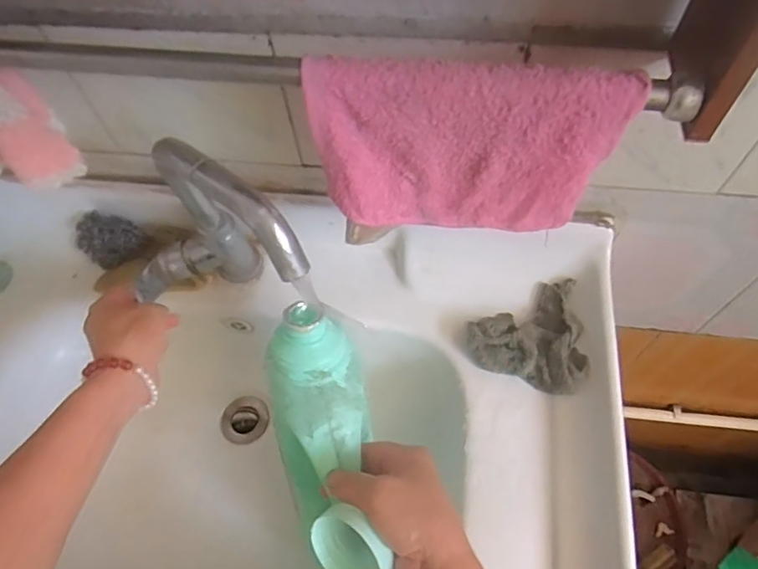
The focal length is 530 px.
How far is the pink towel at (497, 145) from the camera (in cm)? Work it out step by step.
Edge pixels: (303, 97), (644, 109)
True size ≈ 24.6 cm
Apparent size = √((644 − 303)² + (109 − 97)²) = 341 px
Distance = focal length × true size / apparent size = 530 × 24.6 / 341 = 38.2 cm
